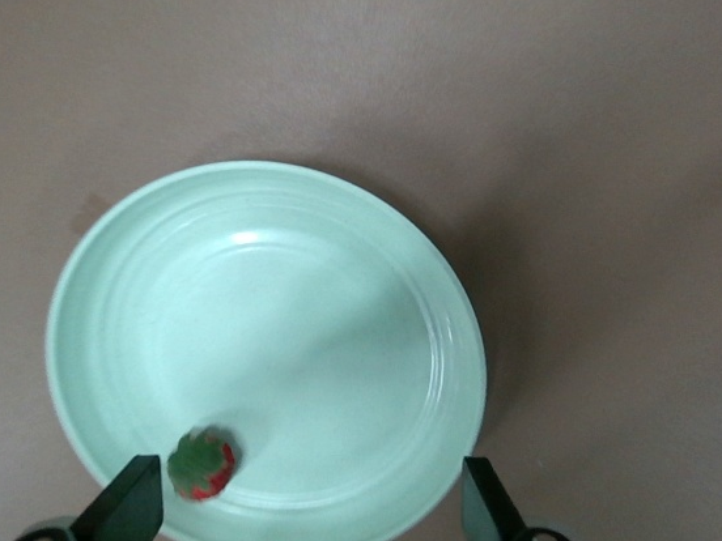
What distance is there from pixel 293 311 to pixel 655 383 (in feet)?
0.57

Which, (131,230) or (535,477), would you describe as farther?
(535,477)

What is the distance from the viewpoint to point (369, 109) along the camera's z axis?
21.6cm

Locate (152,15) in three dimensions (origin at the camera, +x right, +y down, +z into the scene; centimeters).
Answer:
(-8.8, -10.8, 21.0)

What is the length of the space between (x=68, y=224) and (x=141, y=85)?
7.5cm

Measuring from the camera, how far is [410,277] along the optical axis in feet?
0.73

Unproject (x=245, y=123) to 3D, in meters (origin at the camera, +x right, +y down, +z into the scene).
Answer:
(-0.051, -0.064, 0.220)

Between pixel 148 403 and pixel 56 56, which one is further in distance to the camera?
pixel 148 403

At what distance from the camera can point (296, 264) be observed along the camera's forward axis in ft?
0.76

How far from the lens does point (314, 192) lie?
8.31 inches

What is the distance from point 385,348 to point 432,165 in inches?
3.40

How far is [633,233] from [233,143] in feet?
0.59

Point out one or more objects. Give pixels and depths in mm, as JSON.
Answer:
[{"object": "plate", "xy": [420, 336], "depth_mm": 235}]

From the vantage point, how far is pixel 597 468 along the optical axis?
255 millimetres

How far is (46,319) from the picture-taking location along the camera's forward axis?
9.85 inches

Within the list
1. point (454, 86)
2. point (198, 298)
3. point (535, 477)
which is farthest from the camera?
point (535, 477)

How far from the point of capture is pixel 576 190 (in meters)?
0.22

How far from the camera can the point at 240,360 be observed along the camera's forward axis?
0.24 m
